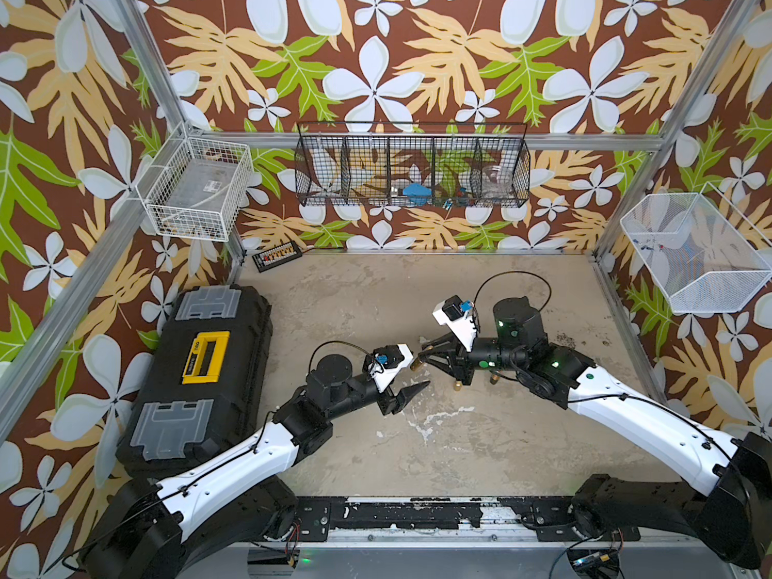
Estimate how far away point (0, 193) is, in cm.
51.2
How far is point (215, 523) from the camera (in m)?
0.486
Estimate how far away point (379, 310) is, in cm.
108.8
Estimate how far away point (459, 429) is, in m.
0.879
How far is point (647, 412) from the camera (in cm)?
48.4
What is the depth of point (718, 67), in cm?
80.5
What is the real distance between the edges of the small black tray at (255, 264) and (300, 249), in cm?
14.6
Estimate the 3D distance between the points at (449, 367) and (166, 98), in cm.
85.6
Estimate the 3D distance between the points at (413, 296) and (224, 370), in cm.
55.3
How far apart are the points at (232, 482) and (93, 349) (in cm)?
40.3
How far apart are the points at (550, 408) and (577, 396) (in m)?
0.424
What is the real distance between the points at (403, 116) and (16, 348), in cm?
83.5
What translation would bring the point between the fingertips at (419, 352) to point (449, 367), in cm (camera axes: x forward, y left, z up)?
-4.3, -5.1, -2.0
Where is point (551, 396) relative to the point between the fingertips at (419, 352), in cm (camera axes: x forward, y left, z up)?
-15.6, -18.7, -3.8
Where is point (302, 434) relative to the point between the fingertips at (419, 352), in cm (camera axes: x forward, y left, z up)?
-13.4, 18.8, -10.3
